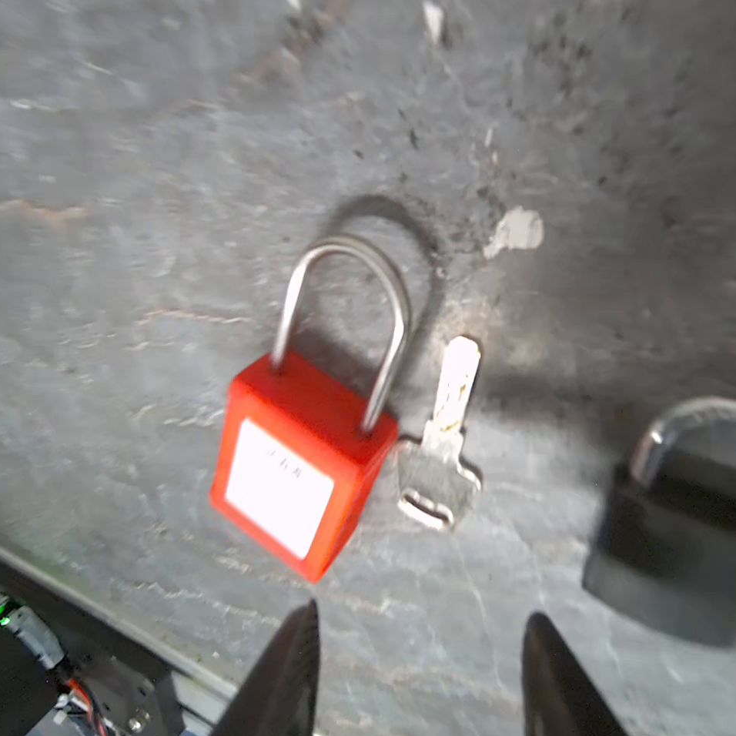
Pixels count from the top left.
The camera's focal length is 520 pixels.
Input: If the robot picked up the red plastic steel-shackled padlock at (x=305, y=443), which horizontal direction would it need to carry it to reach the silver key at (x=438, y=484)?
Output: right
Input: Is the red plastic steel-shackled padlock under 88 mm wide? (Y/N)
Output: Y
